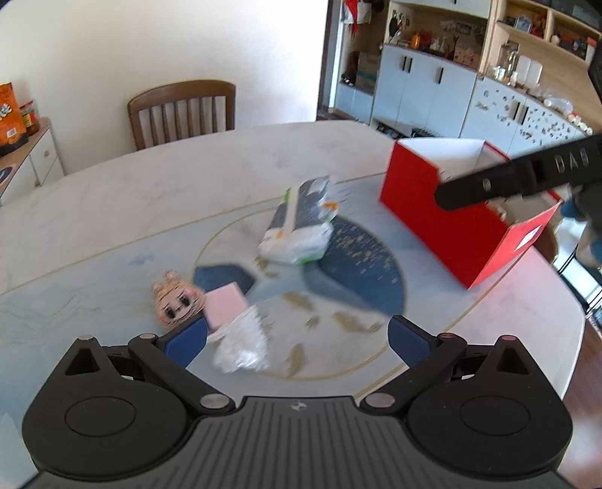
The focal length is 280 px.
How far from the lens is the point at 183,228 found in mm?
361

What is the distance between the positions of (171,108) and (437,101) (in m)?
1.963

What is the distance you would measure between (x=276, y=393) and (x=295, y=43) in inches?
54.45

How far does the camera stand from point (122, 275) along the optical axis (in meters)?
0.294

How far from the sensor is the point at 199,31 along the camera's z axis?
83.5 cm

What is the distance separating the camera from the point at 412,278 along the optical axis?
328 millimetres

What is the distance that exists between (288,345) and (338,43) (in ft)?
10.609

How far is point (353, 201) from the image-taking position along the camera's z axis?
1.430 ft

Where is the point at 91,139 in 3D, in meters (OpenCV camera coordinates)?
(-0.873, -0.471, 0.889)

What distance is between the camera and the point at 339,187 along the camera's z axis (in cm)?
46.0

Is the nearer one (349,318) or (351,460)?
(351,460)

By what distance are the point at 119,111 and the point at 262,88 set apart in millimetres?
662

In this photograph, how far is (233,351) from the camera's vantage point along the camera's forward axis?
221 millimetres

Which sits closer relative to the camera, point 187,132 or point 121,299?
point 121,299

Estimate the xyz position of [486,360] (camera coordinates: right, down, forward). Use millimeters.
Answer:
(58, 34, 68)

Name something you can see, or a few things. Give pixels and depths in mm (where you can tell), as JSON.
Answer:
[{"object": "pink block", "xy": [225, 307], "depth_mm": 270}, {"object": "red box", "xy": [447, 222], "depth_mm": 325}, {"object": "tissue pack", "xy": [301, 222], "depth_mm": 303}, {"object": "clear wrapper", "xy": [240, 345]}, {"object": "cartoon-face toy", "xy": [174, 302], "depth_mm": 247}]

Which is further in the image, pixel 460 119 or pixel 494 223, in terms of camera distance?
pixel 460 119

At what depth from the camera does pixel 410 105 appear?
2102mm
